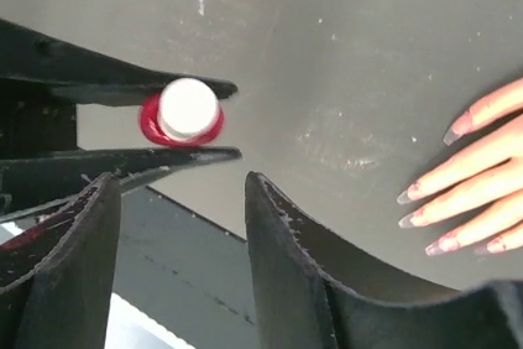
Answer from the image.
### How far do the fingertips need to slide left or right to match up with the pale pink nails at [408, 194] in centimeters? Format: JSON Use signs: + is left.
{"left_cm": -15.5}

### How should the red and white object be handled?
Hold it gently by its sides.

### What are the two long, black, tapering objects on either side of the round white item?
Gripper jaws

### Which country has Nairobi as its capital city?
Kenya

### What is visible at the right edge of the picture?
It is a hand with its fingers extended.

